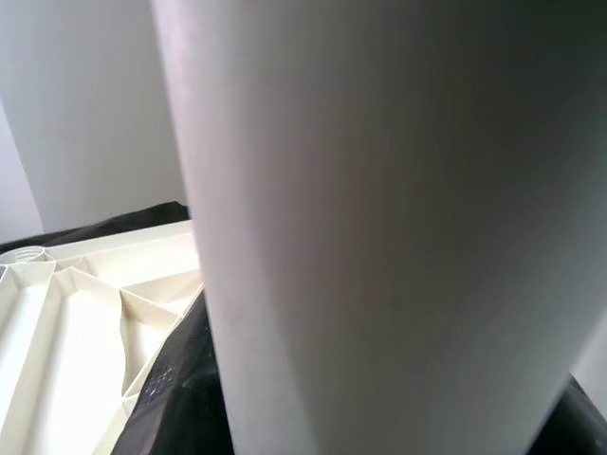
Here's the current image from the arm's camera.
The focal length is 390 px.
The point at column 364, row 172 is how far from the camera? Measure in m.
0.063 m.
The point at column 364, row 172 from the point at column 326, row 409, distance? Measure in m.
0.045 m.
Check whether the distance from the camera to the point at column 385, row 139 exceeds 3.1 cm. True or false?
True.
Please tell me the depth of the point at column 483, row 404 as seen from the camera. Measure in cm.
7.2 cm.
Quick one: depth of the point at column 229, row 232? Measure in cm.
7.7 cm.
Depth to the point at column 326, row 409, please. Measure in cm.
7.3 cm.
